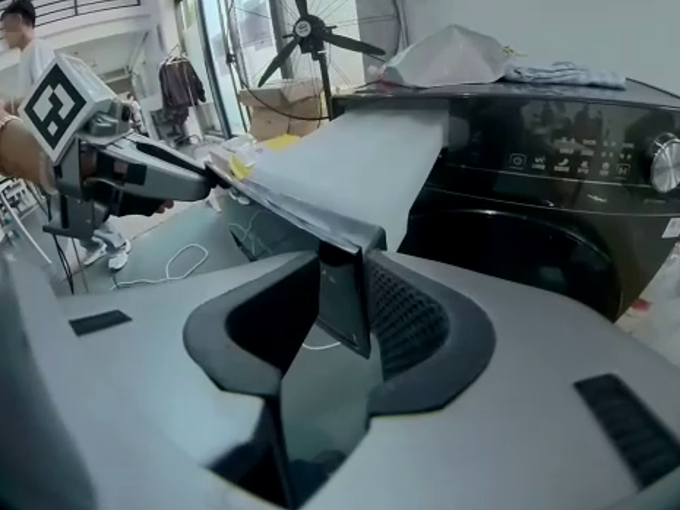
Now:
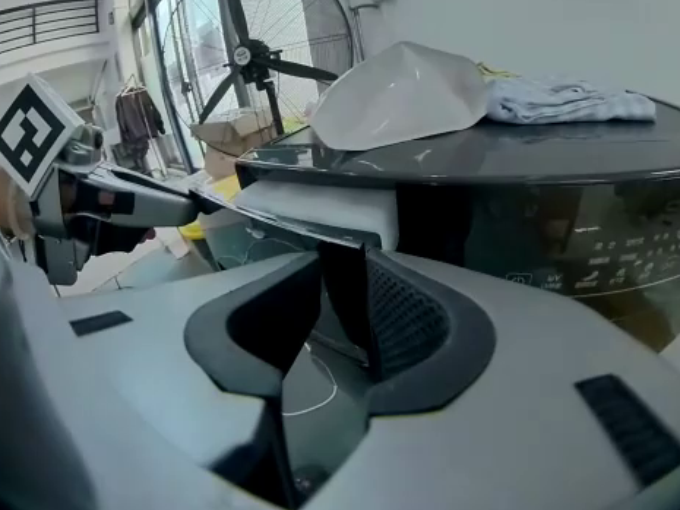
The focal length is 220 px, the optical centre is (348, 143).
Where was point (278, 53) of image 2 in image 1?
[332, 28]
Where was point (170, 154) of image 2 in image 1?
[208, 121]
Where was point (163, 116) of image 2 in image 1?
[204, 85]
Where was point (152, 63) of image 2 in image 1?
[195, 35]
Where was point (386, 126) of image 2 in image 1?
[441, 75]
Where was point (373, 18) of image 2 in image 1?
[418, 2]
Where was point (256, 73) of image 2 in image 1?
[312, 45]
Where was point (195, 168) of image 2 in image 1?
[233, 135]
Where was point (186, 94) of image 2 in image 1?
[230, 65]
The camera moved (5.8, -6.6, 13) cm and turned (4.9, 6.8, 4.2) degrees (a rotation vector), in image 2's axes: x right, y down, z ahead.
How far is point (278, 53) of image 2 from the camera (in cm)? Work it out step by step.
Same point in image 1: (332, 28)
Lens distortion: too large to triangulate
Depth by eye ≈ 76.8 cm
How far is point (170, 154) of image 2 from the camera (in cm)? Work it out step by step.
Same point in image 1: (208, 121)
Lens distortion: too large to triangulate
Depth by eye ≈ 278.2 cm
